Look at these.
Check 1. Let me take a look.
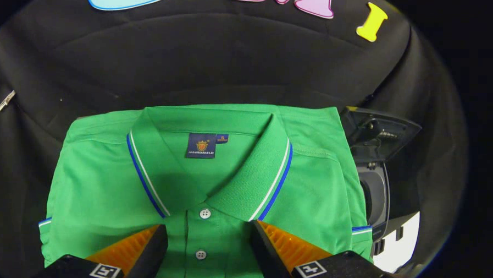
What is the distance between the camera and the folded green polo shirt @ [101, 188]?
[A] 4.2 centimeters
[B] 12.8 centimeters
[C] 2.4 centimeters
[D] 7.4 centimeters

B

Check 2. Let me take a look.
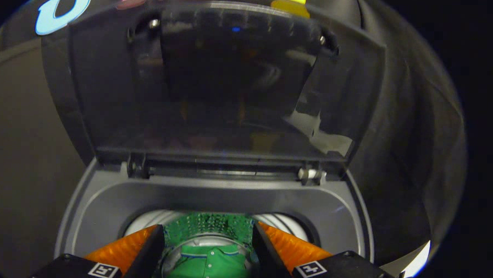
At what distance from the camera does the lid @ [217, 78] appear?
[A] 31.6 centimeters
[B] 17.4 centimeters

B

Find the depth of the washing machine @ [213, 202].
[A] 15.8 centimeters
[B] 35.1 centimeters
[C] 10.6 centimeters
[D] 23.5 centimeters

D

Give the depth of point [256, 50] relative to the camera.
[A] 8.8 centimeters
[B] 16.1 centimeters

B

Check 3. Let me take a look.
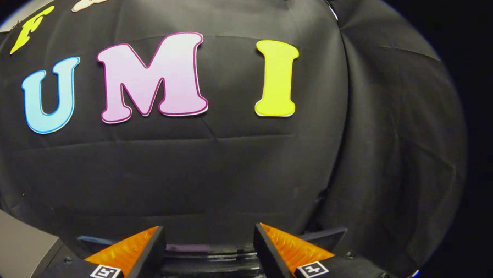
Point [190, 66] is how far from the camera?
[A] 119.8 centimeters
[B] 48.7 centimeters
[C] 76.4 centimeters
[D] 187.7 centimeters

B

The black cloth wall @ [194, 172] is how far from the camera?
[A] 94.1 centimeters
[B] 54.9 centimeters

B

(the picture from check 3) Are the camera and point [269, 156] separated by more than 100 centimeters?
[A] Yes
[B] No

B

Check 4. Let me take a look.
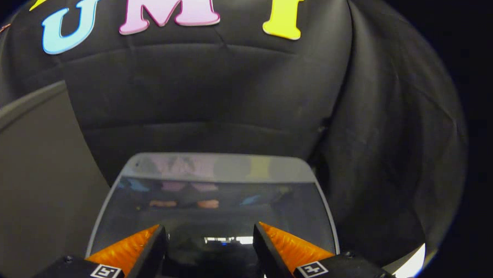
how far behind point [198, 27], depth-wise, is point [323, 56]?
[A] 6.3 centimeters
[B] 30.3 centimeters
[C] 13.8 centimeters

C

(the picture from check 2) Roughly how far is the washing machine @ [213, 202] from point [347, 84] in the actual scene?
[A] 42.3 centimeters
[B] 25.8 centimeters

B

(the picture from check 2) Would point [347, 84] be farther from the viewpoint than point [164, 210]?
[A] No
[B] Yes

A

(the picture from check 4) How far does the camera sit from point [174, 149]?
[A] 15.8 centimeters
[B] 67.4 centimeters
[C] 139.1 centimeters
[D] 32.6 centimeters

B

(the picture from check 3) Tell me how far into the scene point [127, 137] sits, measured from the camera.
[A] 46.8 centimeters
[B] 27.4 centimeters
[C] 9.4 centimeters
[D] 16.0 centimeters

A

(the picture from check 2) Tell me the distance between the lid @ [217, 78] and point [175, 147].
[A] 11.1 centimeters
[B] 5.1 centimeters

A

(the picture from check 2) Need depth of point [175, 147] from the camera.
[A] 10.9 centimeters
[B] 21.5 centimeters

B

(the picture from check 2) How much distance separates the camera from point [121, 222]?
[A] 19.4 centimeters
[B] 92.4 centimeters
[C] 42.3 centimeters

A

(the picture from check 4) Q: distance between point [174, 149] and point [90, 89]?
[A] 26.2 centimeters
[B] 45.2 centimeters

B

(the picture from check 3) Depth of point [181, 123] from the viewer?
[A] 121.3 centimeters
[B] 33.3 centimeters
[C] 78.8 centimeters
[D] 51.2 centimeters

D

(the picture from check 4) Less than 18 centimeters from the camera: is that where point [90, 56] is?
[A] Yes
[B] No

B

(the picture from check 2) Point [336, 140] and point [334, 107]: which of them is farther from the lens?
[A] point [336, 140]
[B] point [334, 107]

A

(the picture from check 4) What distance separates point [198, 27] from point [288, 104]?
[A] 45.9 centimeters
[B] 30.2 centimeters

A

